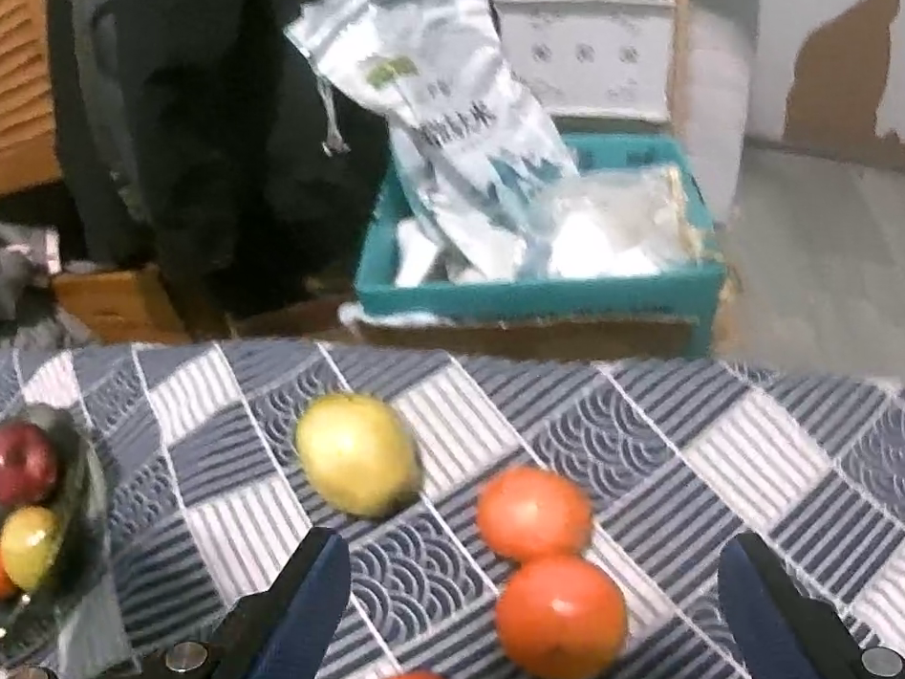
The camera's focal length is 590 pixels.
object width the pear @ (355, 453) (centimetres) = 7.1
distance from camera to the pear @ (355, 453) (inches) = 12.8
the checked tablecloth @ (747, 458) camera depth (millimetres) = 365
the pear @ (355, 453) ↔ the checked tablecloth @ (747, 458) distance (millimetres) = 244
